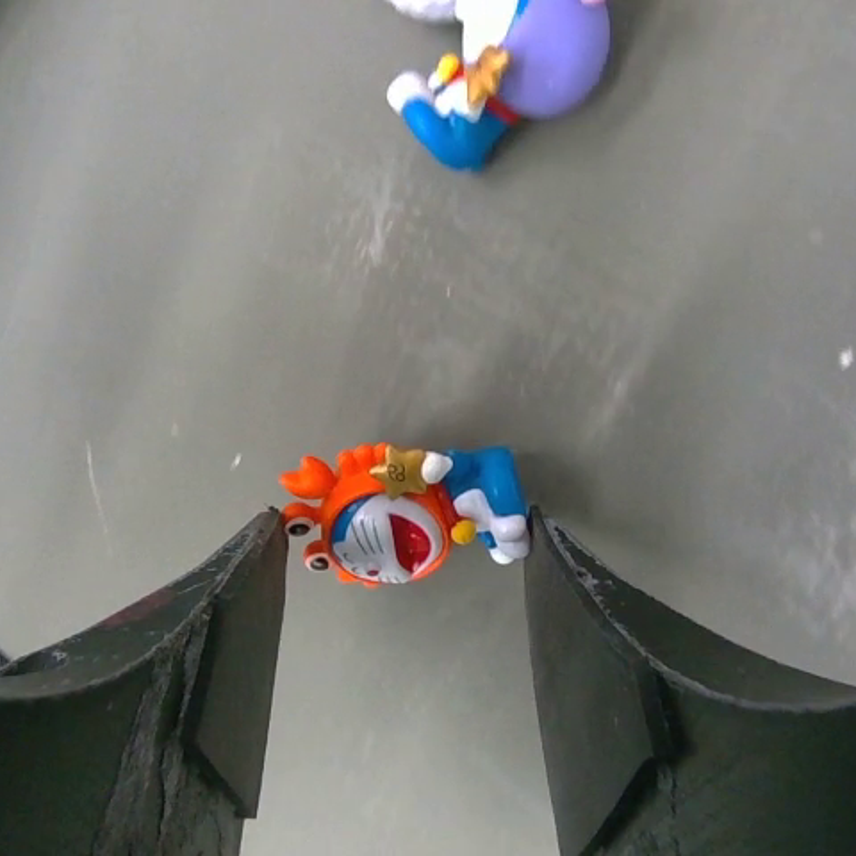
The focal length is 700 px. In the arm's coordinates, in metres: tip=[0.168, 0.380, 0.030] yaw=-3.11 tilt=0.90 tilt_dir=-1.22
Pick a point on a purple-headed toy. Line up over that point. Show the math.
Purple-headed toy: at (532, 63)
Spot straight below the gripper: (410, 528)
Offset right in the picture ≈ 0.028 m
Offset up in the picture ≈ 0.089 m
Picture right, in the arm's axes = (cos(yaw), sin(yaw)) = (cos(-3.11), sin(-3.11)) = (-1.000, -0.032)
Picture up, in the arm's axes = (-sin(yaw), cos(yaw)) = (0.032, -1.000)
Move = offset right × picture right + offset up × picture up = 0.028 × (-1.000, -0.032) + 0.089 × (0.032, -1.000) = (-0.025, -0.090) m
Target = tip + move = (0.168, 0.380) + (-0.025, -0.090) = (0.143, 0.290) m
Distance to move = √((-0.025)² + (-0.090)²) = 0.093 m
Lined up already (within 0.02 m)? 0.093 ≥ 0.02, so no
